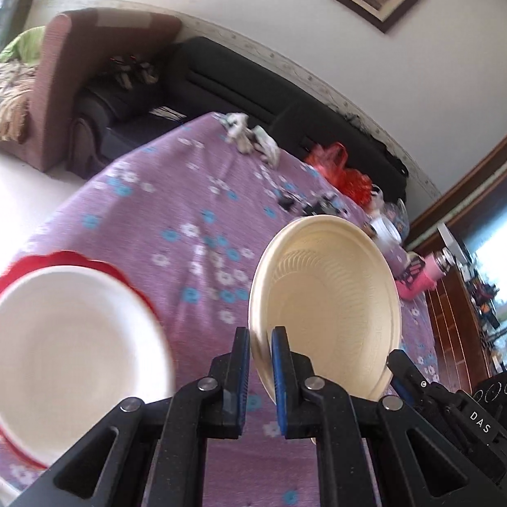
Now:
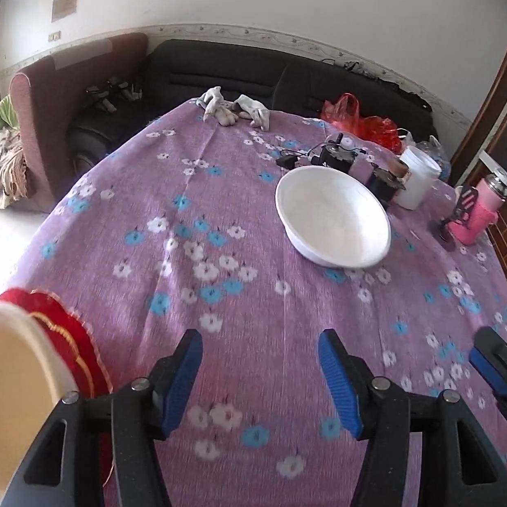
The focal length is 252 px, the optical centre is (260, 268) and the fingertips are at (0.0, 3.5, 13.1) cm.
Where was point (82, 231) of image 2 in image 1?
[123, 215]
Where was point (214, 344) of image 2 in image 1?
[228, 332]
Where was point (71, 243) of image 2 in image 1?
[113, 222]
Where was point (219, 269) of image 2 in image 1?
[234, 279]
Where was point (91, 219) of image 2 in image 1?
[132, 206]
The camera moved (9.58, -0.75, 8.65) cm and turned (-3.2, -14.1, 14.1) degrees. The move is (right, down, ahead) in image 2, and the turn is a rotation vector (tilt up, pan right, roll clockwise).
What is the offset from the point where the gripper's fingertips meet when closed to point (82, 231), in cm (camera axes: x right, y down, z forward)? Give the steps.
Match in image 1: (123, 215)
Lens distortion: too large to triangulate
Depth by eye ≈ 24.7 cm
Right of the camera ≈ -21.6 cm
Down from the camera ≈ -4.4 cm
Offset = (right, down, depth) − fingertips = (-21.6, -4.4, 24.7) − (0.0, 3.5, 13.1) = (-21.6, -7.9, 11.6) cm
Would the fingertips close on that exact spot? no
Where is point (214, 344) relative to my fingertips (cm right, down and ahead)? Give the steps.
Match in image 1: (228, 332)
Lens distortion: small
With the camera's turn undone = (228, 332) rotated by (3.2, 14.1, -14.1) degrees = (305, 316)
Disparity in x = 305 − 214 = 91 px
Pixels from centre = 305 − 260 = 45 px
Depth = (focal length × move right − pixels from centre × move ahead) ÷ disparity = (252 × 9.58 − 45 × 8.65) ÷ 91 = (2414.16 − 389.25) ÷ 91 = 2024.91 ÷ 91 = 22.3 cm
Right of the camera ≈ -4.3 cm
Down from the camera ≈ 7.0 cm
Offset = (right, down, depth) − fingertips = (-4.3, 7.0, 22.3) − (0.0, 3.5, 13.1) = (-4.3, 3.5, 9.2) cm
Would the fingertips close on that exact spot? no
